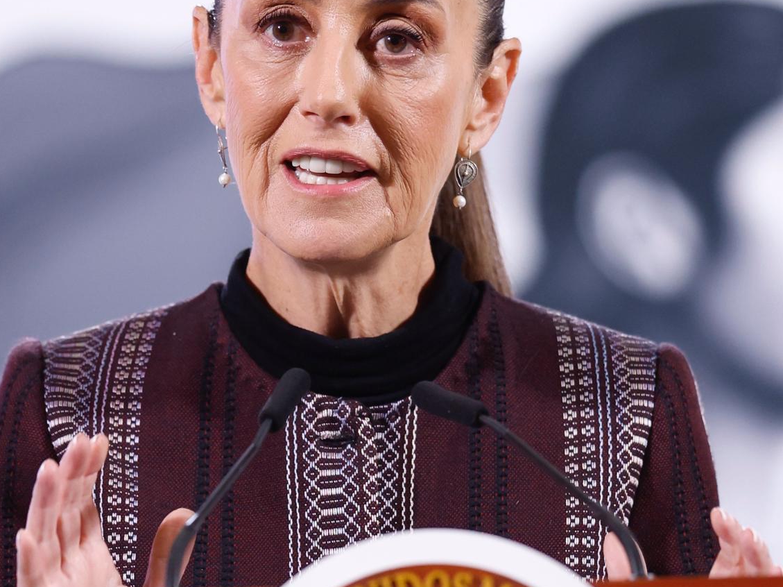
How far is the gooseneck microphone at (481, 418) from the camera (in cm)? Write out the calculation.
Edge pixels: (416, 385), (647, 569)
Real span across the line of sight ≈ 15.2 cm
Apparent span = √((647 − 416)² + (569 − 385)²) = 295 px
Focal length ≈ 12930 px
Distance from the camera = focal length × real span ÷ apparent span = 12930 × 15.2 ÷ 295 = 666.2 cm
